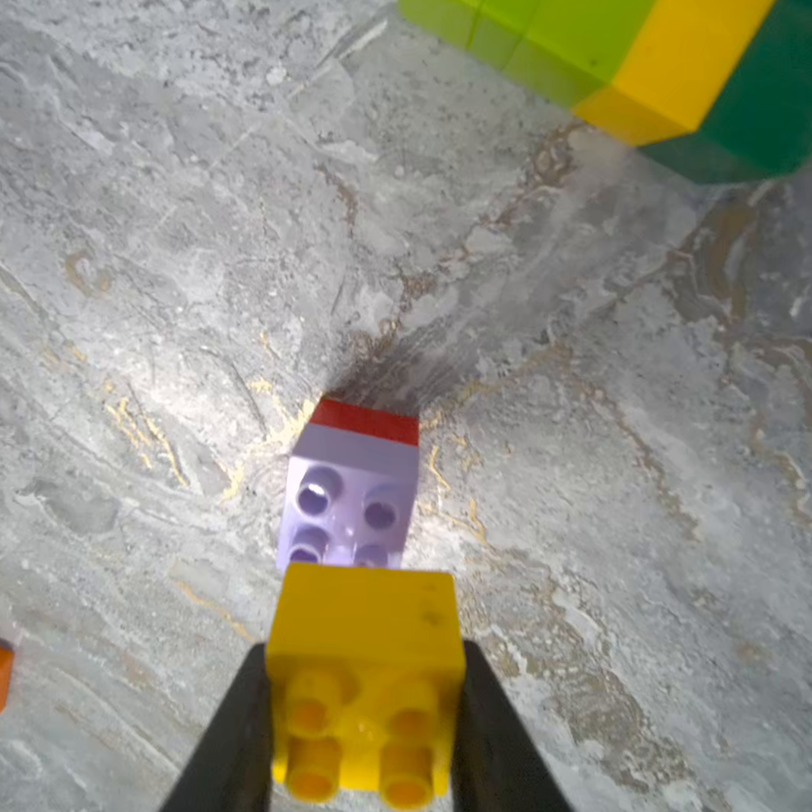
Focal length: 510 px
Estimate the true distance between the lilac brick at [353, 473] and the chunky block at [363, 653].
1.8 inches
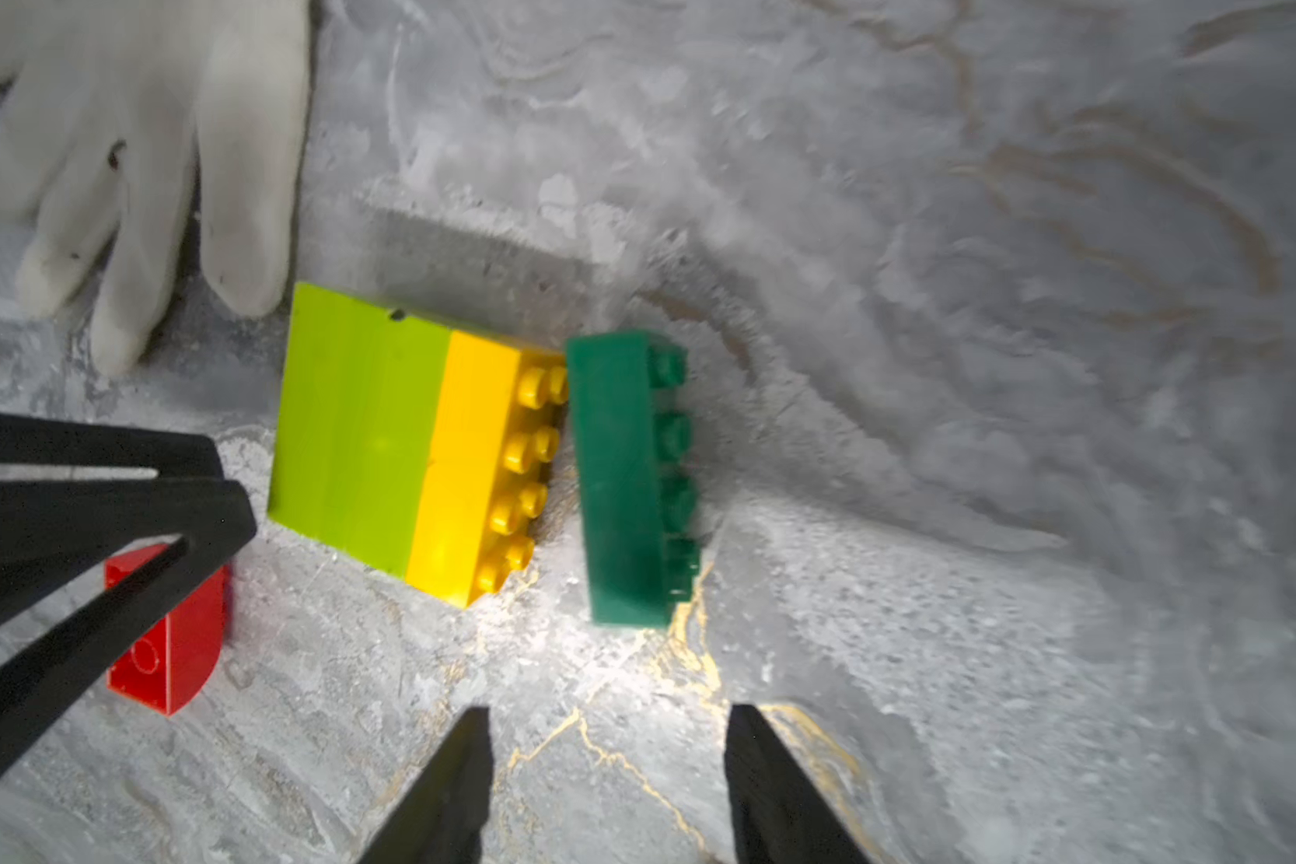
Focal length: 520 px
Estimate the true distance between the glove at [157, 72] and the yellow brick at [494, 438].
6.6 inches
